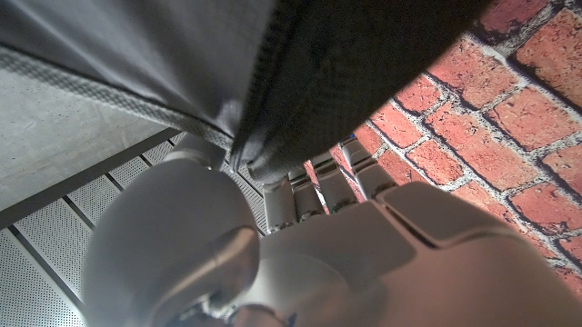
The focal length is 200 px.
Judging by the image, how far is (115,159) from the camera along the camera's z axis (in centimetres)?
123.3

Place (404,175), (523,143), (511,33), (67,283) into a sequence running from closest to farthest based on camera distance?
(511,33) → (523,143) → (404,175) → (67,283)

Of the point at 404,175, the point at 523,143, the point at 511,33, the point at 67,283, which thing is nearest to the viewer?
the point at 511,33

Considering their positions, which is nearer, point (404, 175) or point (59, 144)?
point (404, 175)

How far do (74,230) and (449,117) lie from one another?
5.167 feet

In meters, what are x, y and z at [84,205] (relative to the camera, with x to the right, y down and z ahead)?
(-1.089, 0.184, 1.089)

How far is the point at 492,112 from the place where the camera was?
1.076 feet

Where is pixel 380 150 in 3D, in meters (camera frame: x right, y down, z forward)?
(0.219, -0.039, 0.473)

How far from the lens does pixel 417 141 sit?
417 mm

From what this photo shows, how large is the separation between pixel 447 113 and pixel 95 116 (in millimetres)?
1398

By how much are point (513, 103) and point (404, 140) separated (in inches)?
6.28

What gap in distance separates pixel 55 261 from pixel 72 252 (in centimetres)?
6.1

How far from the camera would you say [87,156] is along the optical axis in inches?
43.63

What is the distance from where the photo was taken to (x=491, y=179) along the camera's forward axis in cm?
37.4

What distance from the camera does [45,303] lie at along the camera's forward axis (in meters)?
0.894

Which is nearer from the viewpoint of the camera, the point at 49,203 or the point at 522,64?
the point at 522,64

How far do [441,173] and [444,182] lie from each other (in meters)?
0.021

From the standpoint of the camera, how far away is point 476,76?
0.319m

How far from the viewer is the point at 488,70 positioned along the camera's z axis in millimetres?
308

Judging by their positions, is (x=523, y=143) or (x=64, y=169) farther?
(x=64, y=169)

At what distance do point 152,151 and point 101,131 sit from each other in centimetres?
29.4

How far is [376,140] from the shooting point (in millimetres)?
468

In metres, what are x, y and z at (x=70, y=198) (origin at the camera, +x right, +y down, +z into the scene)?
(-1.148, 0.146, 1.075)
